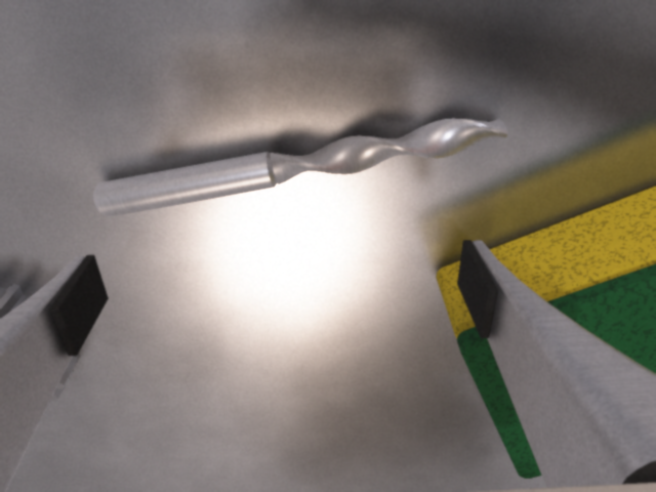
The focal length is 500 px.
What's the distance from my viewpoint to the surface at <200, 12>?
12.5 cm
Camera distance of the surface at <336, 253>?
16.6 cm
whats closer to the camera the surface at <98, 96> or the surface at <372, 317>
the surface at <98, 96>
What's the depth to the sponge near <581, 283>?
13.6 cm
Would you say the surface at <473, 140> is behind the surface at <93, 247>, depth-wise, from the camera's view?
no
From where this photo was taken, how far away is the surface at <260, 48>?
13.0 cm
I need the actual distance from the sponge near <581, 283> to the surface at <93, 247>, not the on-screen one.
14.9 cm
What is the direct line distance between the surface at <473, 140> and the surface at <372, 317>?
7.4 cm
